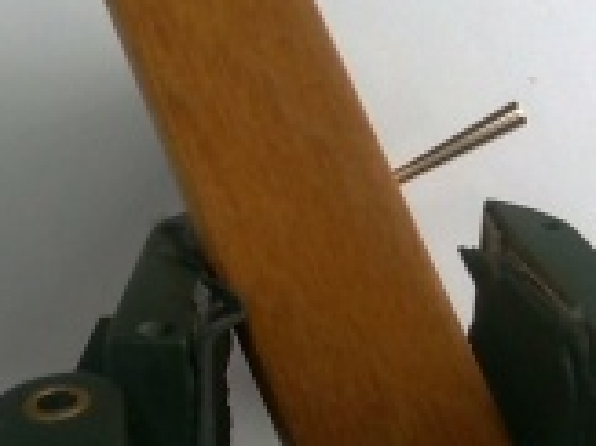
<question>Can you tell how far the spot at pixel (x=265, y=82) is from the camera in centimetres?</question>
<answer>9.1 cm</answer>
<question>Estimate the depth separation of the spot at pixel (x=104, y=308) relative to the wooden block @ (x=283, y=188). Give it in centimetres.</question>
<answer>11.2 cm</answer>
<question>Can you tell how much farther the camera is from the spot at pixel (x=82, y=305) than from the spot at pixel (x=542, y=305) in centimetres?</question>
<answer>11.3 cm</answer>
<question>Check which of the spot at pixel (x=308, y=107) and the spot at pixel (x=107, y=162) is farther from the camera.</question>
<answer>The spot at pixel (x=107, y=162)</answer>
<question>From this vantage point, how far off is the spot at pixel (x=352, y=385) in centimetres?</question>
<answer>8.5 cm</answer>
